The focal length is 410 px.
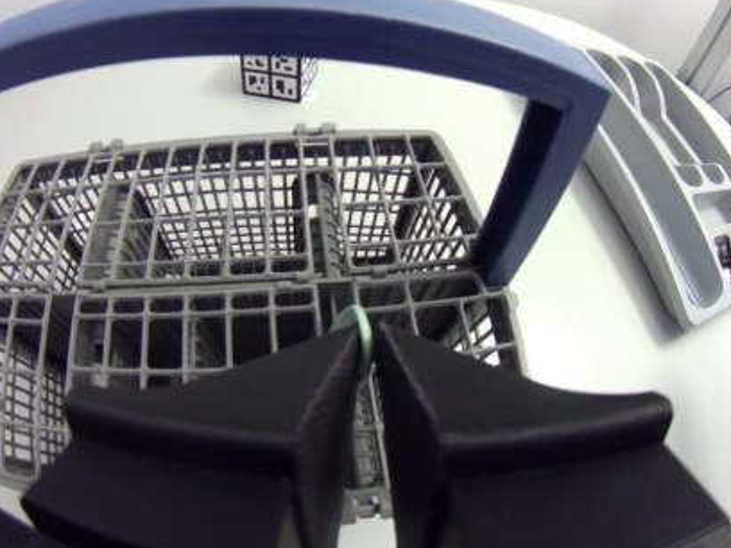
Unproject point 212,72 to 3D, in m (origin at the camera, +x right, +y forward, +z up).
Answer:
(-0.164, 0.368, 0.209)

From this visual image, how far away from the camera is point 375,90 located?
37.7cm

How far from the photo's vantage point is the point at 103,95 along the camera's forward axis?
0.339m

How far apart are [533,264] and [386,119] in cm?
18.7

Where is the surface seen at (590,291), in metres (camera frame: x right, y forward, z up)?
(0.179, 0.290, -0.018)

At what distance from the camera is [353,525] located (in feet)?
0.650

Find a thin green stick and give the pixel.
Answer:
(361, 317)

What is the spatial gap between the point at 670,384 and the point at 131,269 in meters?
0.369

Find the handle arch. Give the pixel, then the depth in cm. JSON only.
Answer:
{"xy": [224, 27], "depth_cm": 4.6}

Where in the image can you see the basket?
(224,206)

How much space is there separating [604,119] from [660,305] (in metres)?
0.229

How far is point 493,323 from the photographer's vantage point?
0.462ft

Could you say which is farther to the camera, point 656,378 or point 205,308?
point 656,378

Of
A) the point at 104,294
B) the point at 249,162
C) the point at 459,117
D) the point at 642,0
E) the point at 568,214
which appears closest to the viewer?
the point at 104,294

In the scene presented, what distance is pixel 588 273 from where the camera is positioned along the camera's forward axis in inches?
11.76

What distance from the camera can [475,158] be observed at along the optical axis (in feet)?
1.134

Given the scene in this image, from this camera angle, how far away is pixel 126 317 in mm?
120

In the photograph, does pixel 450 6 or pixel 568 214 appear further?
pixel 568 214

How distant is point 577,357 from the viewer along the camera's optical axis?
0.861 feet

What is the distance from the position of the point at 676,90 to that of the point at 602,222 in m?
0.333
